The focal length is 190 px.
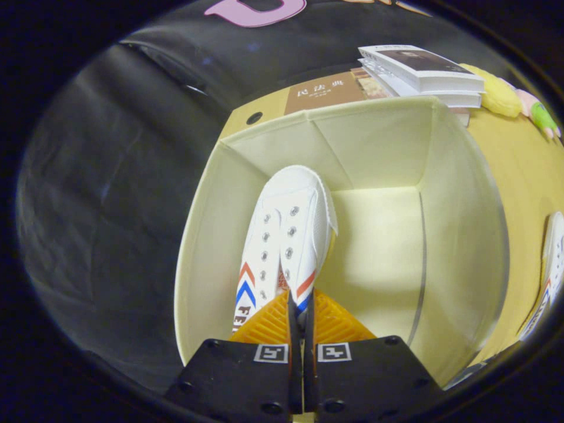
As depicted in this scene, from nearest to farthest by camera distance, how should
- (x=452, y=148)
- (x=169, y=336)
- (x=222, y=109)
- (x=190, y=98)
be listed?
(x=452, y=148) → (x=169, y=336) → (x=190, y=98) → (x=222, y=109)

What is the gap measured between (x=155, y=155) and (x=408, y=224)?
751 millimetres

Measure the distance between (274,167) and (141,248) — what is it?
1.867 ft

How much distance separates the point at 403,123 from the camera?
0.359 ft

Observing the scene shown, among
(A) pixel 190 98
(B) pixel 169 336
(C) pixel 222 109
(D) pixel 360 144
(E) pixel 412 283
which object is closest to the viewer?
(D) pixel 360 144

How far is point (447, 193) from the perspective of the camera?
110 millimetres

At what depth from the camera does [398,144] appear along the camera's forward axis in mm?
139

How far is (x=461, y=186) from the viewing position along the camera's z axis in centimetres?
8.3

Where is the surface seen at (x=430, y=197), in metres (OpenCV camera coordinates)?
(0.157, -0.019, 0.160)

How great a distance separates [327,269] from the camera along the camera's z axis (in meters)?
0.251

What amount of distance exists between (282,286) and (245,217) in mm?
99

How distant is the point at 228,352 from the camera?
0.057 m

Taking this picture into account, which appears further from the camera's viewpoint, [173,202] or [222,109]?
[222,109]

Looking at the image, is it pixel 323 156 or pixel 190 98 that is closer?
pixel 323 156

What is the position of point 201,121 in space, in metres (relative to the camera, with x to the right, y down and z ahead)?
(-0.342, -0.423, 0.668)

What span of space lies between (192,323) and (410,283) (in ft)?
0.803

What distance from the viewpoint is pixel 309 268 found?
0.122 m

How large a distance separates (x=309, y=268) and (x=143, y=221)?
24.59 inches

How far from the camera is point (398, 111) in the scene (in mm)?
99

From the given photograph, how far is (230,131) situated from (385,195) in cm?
54.7

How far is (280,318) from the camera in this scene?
97 millimetres

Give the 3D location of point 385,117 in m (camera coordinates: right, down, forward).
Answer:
(0.073, -0.081, 0.111)

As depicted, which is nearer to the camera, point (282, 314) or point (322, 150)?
point (282, 314)
